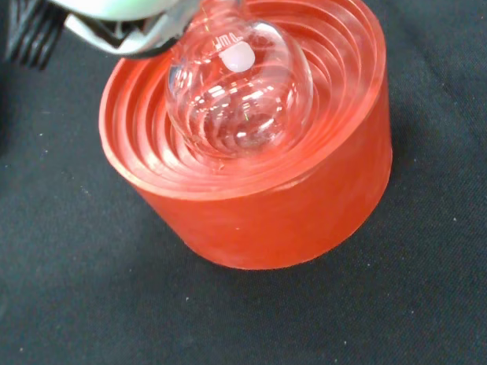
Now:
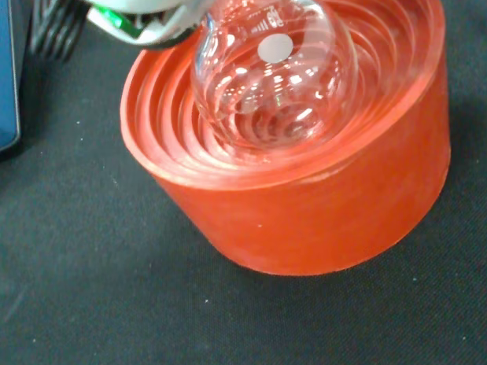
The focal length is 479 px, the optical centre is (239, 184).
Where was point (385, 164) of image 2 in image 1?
[342, 169]
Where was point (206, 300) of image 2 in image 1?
[187, 298]
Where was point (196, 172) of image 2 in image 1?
[176, 183]
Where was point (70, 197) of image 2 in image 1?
[41, 209]
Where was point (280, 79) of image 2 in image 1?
[245, 95]
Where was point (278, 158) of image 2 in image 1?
[247, 166]
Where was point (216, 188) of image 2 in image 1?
[199, 198]
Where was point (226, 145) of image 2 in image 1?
[197, 154]
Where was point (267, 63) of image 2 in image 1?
[232, 82]
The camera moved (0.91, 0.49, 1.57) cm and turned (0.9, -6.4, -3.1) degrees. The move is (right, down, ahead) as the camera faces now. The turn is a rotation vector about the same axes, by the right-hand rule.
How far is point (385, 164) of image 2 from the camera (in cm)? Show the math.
In image 1: (342, 169)
Lens distortion: small
Corrected for the turn = (342, 169) rotated by (-0.9, 6.4, 3.1) degrees = (400, 183)
Shift in y = 183 - 164 = 19 px
Pixels from centre = 183 - 184 = -1 px
Depth = (focal length * move down - pixels from centre * move ahead) / shift = (479 * 0.49 - (-1) * 1.57) / 19 = (234.71 - (-1.57)) / 19 = 236.28 / 19 = 12.4 cm
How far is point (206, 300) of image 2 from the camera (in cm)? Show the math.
In image 1: (187, 298)
Lens distortion: small
Corrected for the turn = (187, 298) rotated by (-0.9, 6.4, 3.1) degrees = (234, 304)
Shift in x = 234 - 206 = 28 px
Pixels from centre = 234 - 239 = -5 px
Depth = (focal length * move right - pixels from centre * move ahead) / shift = (479 * 0.91 - (-5) * 1.57) / 28 = (435.89 - (-7.85)) / 28 = 443.74 / 28 = 15.8 cm
